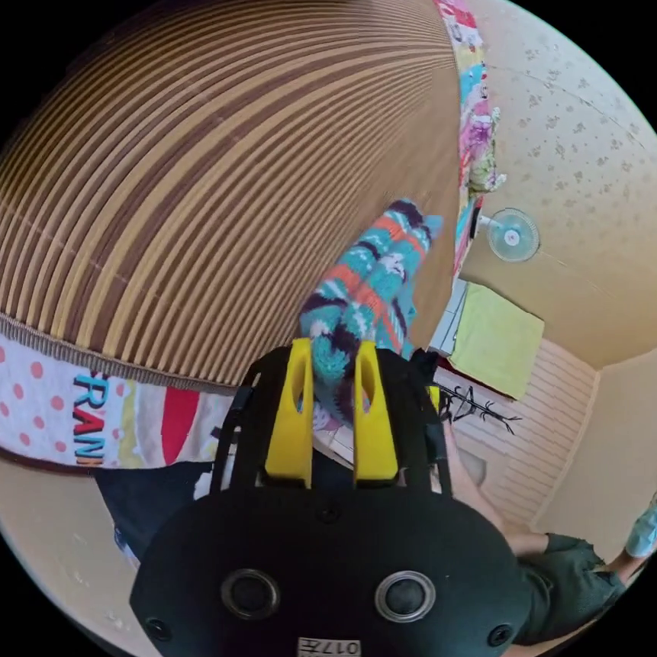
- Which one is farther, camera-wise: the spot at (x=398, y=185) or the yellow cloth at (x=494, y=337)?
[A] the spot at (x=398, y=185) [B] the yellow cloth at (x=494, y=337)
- B
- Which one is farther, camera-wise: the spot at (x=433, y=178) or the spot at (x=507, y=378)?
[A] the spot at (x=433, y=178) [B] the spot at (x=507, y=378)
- B
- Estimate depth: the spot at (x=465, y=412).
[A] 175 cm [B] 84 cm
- A
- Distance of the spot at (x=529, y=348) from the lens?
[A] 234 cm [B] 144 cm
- B
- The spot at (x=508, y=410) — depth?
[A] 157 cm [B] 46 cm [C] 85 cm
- A
